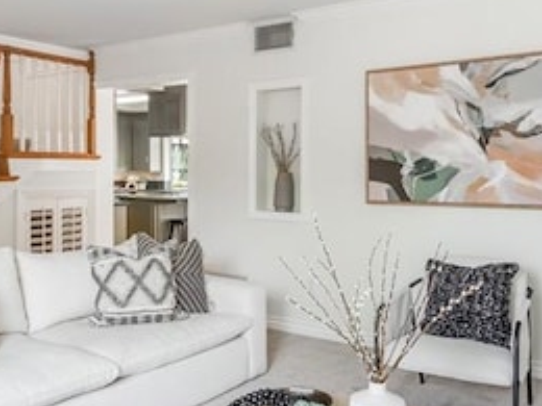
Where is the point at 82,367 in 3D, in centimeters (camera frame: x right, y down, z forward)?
(-82, 71, 268)

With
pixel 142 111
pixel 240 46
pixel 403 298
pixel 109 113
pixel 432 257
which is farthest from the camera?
pixel 142 111

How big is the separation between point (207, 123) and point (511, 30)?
8.10 feet

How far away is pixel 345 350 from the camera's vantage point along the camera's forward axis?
449cm

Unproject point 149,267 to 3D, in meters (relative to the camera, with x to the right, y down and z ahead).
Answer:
(-0.67, 0.35, 3.42)

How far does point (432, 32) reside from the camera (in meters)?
4.38

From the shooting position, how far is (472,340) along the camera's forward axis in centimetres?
333

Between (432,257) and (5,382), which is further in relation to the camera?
(432,257)

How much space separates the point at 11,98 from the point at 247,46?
7.35ft

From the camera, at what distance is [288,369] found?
13.2 ft

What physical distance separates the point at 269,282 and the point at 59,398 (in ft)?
9.13

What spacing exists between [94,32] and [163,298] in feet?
10.0

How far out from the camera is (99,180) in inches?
245

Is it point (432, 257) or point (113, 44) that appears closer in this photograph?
point (432, 257)

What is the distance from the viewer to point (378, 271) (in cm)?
461

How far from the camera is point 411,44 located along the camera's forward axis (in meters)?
4.46

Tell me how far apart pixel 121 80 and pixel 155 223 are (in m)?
2.22

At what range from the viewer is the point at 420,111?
4.40 meters

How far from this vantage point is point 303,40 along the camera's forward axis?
4929mm

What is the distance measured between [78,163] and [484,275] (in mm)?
3982

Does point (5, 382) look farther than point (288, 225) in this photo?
No

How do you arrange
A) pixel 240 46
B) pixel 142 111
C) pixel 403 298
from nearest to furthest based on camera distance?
pixel 403 298
pixel 240 46
pixel 142 111

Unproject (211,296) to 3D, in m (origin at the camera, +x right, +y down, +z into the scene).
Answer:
(-0.37, 0.56, 3.78)
